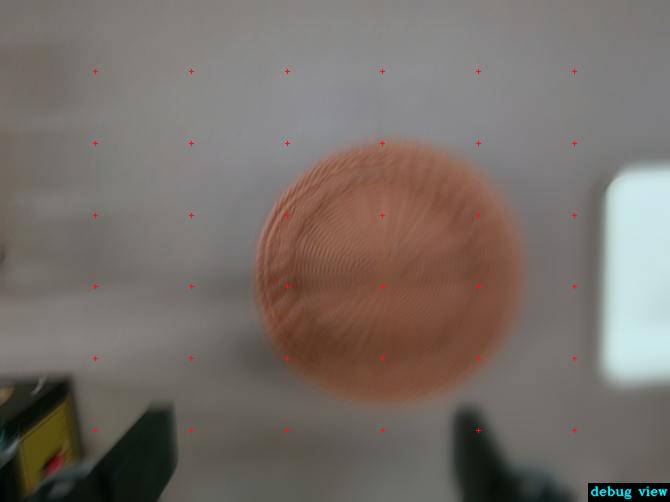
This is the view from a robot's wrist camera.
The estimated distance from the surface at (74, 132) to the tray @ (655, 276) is 70.2 cm.
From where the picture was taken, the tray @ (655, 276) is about 55.9 cm away.
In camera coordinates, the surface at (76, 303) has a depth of 57.6 cm.
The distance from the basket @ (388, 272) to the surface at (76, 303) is 37.5 cm.
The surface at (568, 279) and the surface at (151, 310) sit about 50.6 cm from each other.
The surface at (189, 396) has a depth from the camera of 59.3 cm.
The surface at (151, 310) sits 57.6 cm from the camera.
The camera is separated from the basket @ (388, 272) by 55.7 cm.
